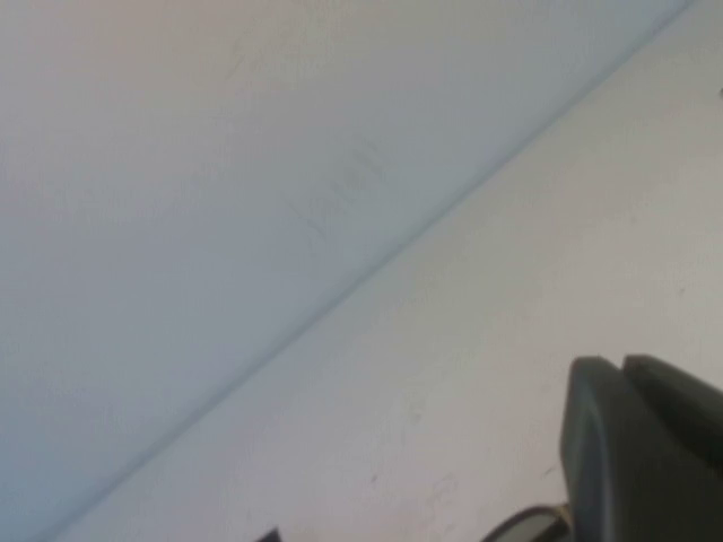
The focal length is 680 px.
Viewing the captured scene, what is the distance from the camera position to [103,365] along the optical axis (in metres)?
0.84

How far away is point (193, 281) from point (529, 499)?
50.4 centimetres

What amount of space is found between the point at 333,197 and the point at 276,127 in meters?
0.10

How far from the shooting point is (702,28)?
705mm

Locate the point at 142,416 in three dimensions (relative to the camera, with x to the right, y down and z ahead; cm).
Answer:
(-28.1, 16.9, 89.4)

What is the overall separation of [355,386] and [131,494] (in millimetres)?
491

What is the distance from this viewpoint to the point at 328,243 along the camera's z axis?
818mm

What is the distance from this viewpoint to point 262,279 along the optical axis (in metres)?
0.83

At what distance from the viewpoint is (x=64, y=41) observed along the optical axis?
26.07 inches

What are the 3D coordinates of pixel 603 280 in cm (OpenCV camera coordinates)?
(18.8, -0.4, 52.9)

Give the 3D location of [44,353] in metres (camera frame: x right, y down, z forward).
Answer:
(-0.373, 0.081, 0.819)

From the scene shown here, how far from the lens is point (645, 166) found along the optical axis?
0.60m

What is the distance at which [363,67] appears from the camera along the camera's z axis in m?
0.72

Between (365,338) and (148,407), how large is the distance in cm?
31.1

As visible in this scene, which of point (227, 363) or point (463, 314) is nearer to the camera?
point (463, 314)

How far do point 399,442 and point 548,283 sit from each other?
0.18m

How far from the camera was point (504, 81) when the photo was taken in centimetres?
76.4

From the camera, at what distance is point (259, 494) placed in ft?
2.35

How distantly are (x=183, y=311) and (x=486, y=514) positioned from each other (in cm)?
49.4
